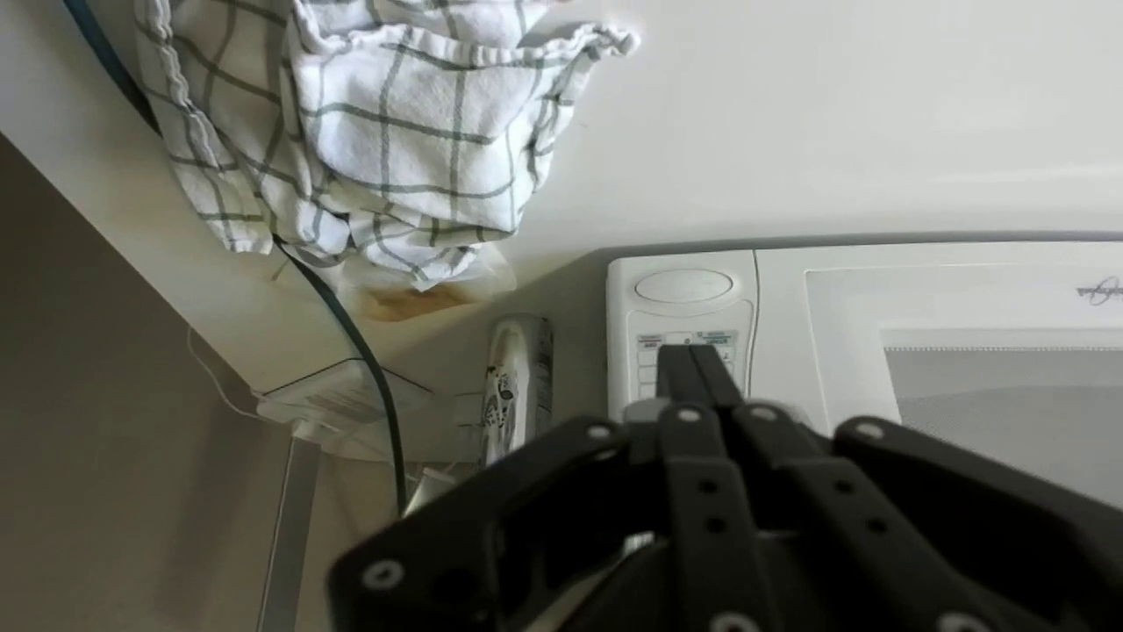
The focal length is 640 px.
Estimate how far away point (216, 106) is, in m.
0.33
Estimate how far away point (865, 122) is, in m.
0.37
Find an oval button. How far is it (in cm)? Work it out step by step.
Position in the image: (676, 286)
Edge pixels: (635, 289), (732, 283)
Size in the image = sqrt((732 - 635)^2 + (289 - 283)^2) = 97 px
Actual size: about 6.5 cm
Distance = focal length * actual size / size in the image = 640 * 6.5 / 97 = 42.9 cm
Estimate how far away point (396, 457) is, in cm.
59.1
